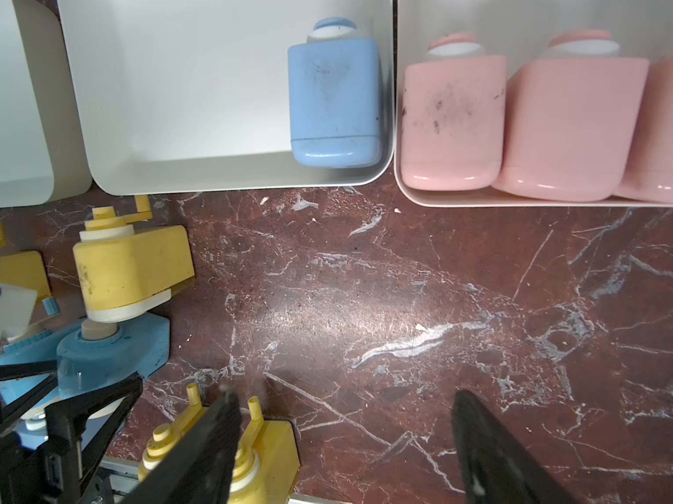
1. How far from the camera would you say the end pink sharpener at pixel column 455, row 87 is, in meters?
0.154 meters from the camera.
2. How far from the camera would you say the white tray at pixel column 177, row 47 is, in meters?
0.265 meters from the camera.
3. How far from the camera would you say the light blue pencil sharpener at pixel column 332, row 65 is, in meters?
0.165 meters from the camera.
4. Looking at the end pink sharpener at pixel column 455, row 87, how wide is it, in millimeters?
52 millimeters wide.
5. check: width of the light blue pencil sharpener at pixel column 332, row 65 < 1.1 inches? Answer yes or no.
no
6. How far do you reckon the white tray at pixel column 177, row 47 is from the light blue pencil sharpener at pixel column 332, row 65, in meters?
They're about 0.188 meters apart.
